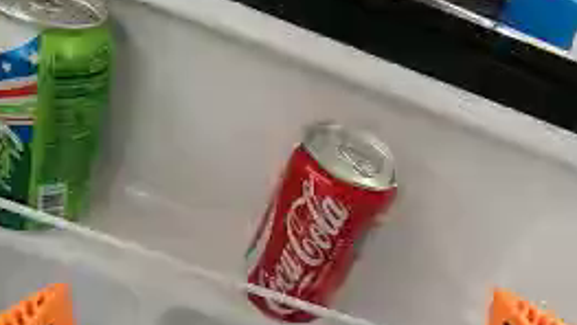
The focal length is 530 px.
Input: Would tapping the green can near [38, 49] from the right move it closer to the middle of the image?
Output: no
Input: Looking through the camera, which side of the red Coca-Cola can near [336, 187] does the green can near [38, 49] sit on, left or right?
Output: left
